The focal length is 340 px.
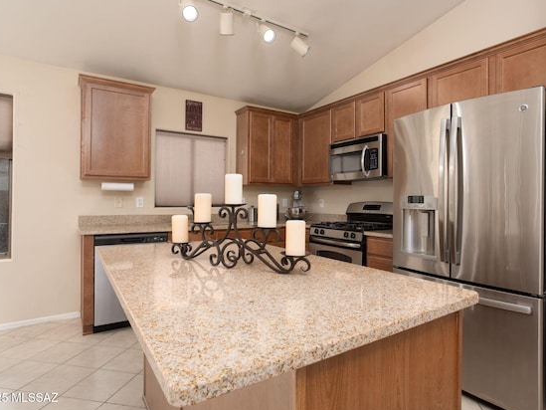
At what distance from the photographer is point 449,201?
2.03 metres

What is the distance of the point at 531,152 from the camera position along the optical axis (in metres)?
1.69

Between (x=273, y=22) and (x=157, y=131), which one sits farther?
(x=157, y=131)

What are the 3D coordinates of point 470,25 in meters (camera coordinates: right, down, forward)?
(1.68, -1.53, 2.79)

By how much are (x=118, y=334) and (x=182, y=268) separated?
6.67 ft

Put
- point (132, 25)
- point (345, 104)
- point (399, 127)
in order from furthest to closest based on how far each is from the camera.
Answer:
point (345, 104), point (132, 25), point (399, 127)

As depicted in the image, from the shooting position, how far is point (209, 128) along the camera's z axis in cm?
400

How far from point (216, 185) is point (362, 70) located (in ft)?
7.07

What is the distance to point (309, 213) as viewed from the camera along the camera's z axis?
455cm

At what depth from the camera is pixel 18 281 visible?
3.10 m

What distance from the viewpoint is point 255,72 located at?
3633 millimetres

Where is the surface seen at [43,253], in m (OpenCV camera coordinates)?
(-2.08, 0.44, 3.19)

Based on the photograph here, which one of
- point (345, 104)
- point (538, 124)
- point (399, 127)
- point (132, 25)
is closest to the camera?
point (538, 124)

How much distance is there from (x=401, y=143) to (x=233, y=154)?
89.4 inches

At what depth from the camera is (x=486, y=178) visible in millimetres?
1857

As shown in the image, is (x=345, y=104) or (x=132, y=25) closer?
(x=132, y=25)

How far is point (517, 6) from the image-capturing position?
2491mm

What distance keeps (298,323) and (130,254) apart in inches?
47.4

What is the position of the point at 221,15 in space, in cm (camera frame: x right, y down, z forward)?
(-39, -147, 264)

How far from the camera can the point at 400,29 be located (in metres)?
3.16

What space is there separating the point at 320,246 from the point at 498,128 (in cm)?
190

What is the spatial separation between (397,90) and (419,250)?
1568 mm

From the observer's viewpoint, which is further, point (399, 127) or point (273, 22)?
point (273, 22)
